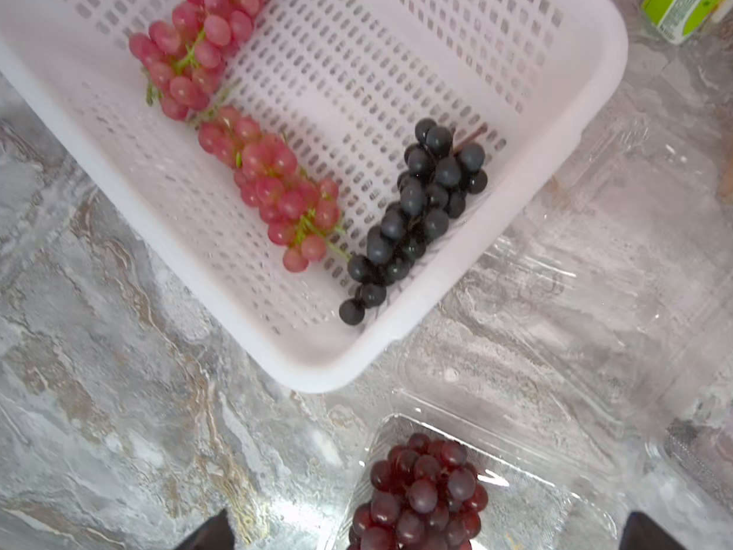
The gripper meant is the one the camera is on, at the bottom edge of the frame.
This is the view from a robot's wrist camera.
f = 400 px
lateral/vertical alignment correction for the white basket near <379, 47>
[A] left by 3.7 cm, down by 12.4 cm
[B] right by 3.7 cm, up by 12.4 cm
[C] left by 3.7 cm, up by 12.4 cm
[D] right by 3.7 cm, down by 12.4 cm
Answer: [C]
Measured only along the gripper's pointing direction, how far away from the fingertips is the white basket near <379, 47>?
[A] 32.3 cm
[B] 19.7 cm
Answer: [A]
